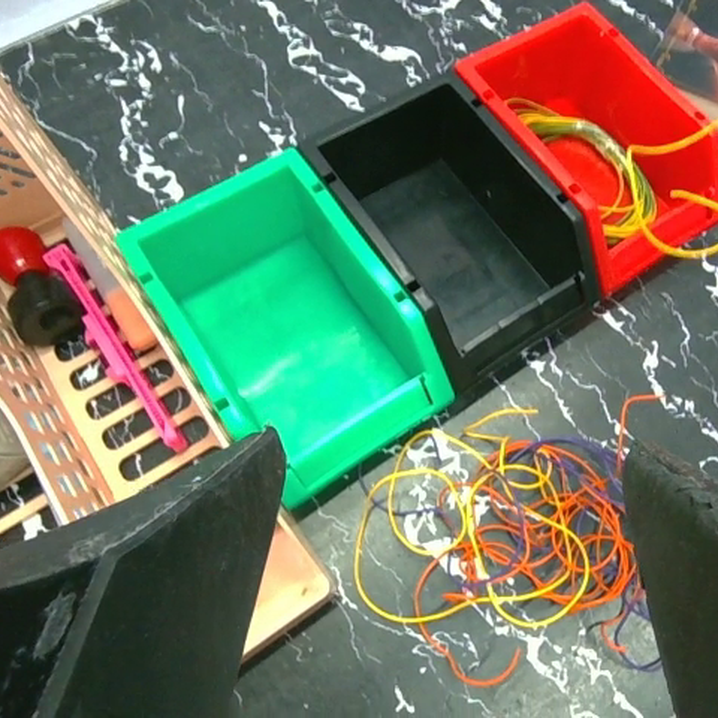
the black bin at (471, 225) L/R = right
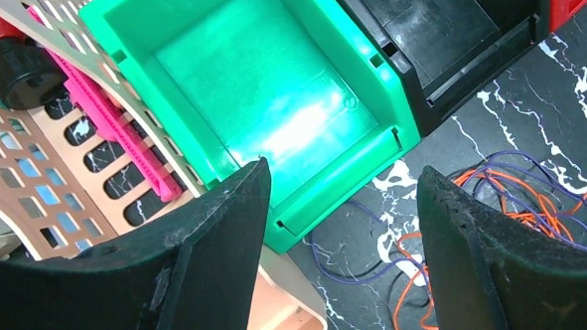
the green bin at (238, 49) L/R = left
